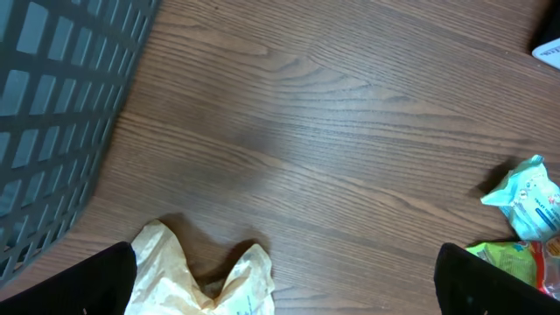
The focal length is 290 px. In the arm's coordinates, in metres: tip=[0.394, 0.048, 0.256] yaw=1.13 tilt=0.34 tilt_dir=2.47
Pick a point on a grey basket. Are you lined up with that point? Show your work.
Grey basket: at (73, 40)
Going straight down, the gripper lands at: (264, 158)
Offset right in the image ≈ -0.127 m
Offset up in the image ≈ 0.097 m
Image right, in the arm's axes = (cos(yaw), sin(yaw)) = (cos(1.13), sin(1.13)) = (0.427, 0.904)
Image up, in the arm's axes = (-sin(yaw), cos(yaw)) = (-0.904, 0.427)
Move = offset right × image right + offset up × image up = -0.127 × (0.427, 0.904) + 0.097 × (-0.904, 0.427) = (-0.142, -0.073) m
Target = tip + move = (0.394, 0.048) + (-0.142, -0.073) = (0.252, -0.025) m
Distance to move = √((-0.142)² + (-0.073)²) = 0.160 m
Lined up (within 0.02 m)? 0.160 ≥ 0.02, so no
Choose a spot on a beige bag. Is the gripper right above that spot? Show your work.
Beige bag: at (166, 292)
Going straight down, the gripper lands at: (264, 158)
Offset right in the image ≈ -0.108 m
Offset up in the image ≈ -0.143 m
Image right, in the arm's axes = (cos(yaw), sin(yaw)) = (cos(1.13), sin(1.13)) = (0.427, 0.904)
Image up, in the arm's axes = (-sin(yaw), cos(yaw)) = (-0.904, 0.427)
Move = offset right × image right + offset up × image up = -0.108 × (0.427, 0.904) + (-0.143) × (-0.904, 0.427) = (0.083, -0.159) m
Target = tip + move = (0.394, 0.048) + (0.083, -0.159) = (0.477, -0.111) m
Distance to move = √(0.083² + (-0.159)²) = 0.179 m
Lined up (within 0.02 m)? 0.179 ≥ 0.02, so no
